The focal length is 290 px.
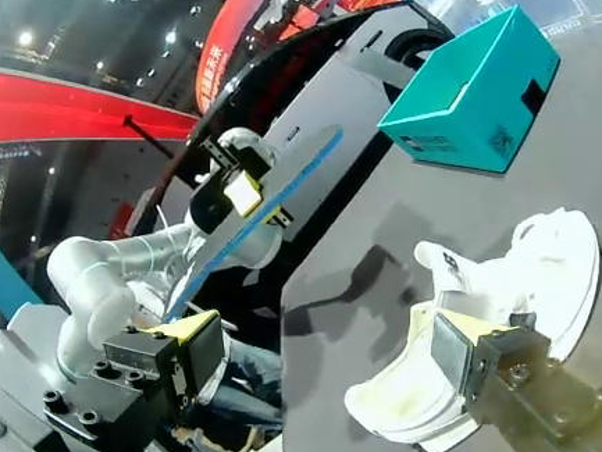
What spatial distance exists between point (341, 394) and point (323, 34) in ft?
9.092

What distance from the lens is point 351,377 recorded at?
43.3 centimetres

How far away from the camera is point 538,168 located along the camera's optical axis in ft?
1.017

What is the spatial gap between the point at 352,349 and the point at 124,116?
23.317 ft

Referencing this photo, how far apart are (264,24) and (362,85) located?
4.565 metres

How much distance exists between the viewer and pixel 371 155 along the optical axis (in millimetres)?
2593

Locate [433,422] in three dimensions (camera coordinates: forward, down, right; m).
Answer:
(0.190, 0.168, 0.106)

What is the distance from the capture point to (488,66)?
0.329 m

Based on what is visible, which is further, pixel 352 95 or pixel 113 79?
pixel 113 79

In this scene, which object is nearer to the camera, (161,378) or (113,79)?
(161,378)

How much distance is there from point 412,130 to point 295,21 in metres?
6.531

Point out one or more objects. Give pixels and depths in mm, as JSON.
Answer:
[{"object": "shoe", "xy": [502, 309], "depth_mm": 175}, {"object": "teal box", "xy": [467, 92], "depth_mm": 342}]

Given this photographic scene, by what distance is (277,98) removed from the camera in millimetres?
2539

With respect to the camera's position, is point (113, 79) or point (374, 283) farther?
point (113, 79)

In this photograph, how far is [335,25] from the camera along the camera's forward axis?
2.276 m

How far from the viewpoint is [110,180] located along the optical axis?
5975mm

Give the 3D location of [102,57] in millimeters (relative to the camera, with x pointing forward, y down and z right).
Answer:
(4082, -3160, -3998)

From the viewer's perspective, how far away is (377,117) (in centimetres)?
251.2
